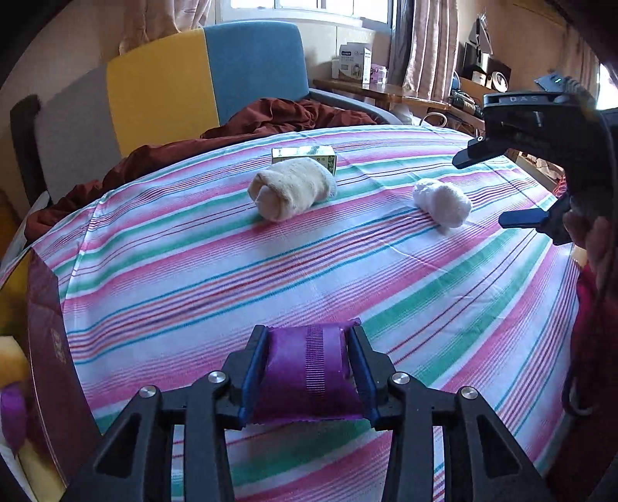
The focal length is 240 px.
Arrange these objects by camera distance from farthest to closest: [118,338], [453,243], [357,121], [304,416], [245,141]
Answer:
1. [357,121]
2. [245,141]
3. [453,243]
4. [118,338]
5. [304,416]

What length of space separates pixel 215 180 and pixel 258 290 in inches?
6.90

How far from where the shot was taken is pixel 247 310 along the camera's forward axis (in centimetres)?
14.8

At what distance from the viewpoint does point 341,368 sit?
0.09 m

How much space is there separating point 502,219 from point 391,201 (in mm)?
124

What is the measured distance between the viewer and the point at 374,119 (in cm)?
56.4

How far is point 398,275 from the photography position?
169 mm

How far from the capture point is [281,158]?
0.23m

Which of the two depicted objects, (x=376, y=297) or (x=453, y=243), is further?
(x=453, y=243)

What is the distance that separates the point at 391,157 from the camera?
0.31 metres

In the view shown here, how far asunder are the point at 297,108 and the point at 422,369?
0.61 metres

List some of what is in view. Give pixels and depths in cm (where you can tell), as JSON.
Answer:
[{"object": "striped tablecloth", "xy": [386, 278], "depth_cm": 16.8}, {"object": "rolled cream sock", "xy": [292, 189], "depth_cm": 17.9}, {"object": "dark red box", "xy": [50, 348]}, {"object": "purple packet", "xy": [307, 377], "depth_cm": 9.0}, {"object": "small green box", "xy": [305, 155]}]

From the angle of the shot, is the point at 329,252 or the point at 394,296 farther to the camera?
the point at 329,252

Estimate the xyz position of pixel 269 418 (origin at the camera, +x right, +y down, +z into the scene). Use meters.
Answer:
(-0.017, 0.066, 0.089)

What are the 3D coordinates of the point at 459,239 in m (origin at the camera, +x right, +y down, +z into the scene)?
(0.151, -0.030, 0.198)

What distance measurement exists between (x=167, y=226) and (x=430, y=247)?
250 mm

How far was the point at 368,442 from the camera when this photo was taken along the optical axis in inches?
3.75

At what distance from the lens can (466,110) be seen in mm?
1060
